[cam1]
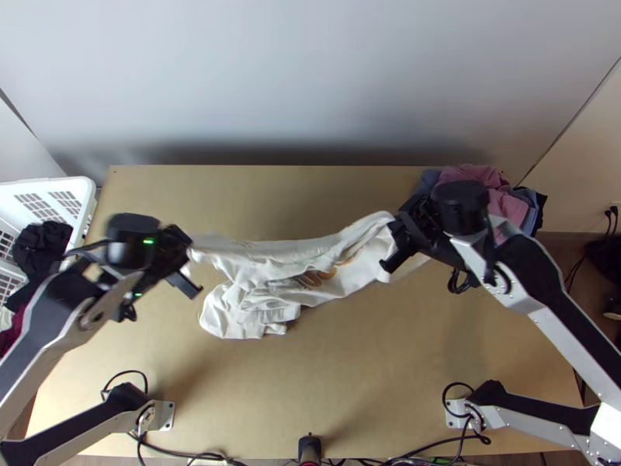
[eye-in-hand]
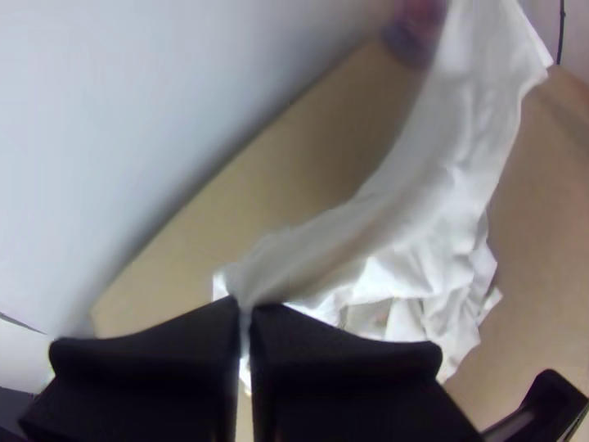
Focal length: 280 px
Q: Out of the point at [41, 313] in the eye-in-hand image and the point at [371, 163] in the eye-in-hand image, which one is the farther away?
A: the point at [41, 313] in the eye-in-hand image
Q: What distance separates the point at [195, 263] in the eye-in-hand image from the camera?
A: 45.2 centimeters
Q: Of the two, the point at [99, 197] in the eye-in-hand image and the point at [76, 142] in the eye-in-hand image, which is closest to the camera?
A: the point at [76, 142] in the eye-in-hand image
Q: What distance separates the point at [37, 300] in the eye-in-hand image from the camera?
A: 57.1 centimeters
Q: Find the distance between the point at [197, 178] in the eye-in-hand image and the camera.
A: 73.1 centimeters
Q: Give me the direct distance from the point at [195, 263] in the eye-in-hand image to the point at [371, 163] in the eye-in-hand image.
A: 33.2 centimeters
